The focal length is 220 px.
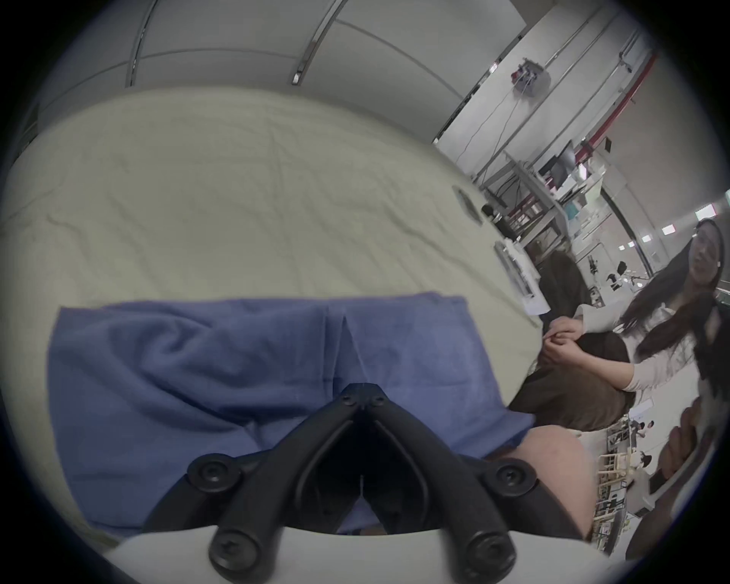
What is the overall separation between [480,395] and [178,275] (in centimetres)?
30.4

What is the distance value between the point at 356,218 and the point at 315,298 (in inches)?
4.99

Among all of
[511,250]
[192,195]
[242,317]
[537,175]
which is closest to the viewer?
[242,317]

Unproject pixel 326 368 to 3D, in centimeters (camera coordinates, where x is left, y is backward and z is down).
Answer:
(2.7, -14.1, 5.2)

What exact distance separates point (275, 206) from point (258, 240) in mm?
51

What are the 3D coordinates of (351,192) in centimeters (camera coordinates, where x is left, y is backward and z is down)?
(1.9, -27.6, -13.8)

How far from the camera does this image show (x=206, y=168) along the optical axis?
17.5cm

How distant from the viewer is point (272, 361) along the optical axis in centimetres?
12.2

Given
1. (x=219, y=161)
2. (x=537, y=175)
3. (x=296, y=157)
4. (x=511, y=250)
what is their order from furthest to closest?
1. (x=537, y=175)
2. (x=511, y=250)
3. (x=296, y=157)
4. (x=219, y=161)

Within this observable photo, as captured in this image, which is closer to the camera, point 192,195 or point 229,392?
point 229,392

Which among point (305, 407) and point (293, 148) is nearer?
point (305, 407)

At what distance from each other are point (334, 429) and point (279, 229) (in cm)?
17.4

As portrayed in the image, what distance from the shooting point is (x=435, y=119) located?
1.30 m

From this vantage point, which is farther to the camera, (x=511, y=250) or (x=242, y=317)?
(x=511, y=250)

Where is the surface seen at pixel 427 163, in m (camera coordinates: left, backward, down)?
(-0.196, -0.590, -0.411)

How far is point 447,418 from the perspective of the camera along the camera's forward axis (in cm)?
16.6

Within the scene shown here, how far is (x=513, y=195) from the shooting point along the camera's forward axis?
1805mm

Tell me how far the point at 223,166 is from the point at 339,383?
0.26 meters

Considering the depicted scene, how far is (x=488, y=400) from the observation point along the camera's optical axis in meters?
0.20

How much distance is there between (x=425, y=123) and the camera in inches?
52.08

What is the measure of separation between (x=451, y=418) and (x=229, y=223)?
0.27 meters

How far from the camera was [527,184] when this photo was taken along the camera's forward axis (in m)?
1.24

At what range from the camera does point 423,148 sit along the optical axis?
74.7cm
